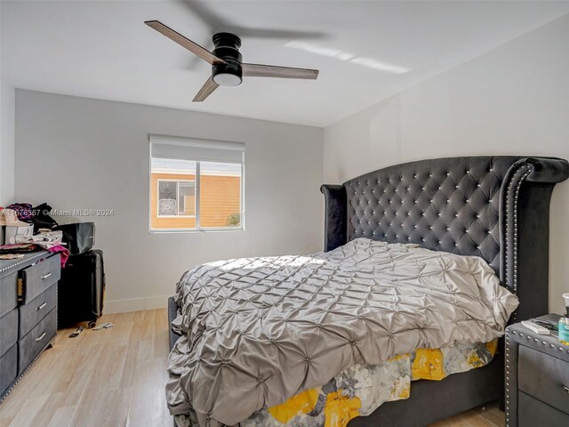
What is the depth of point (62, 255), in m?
2.623
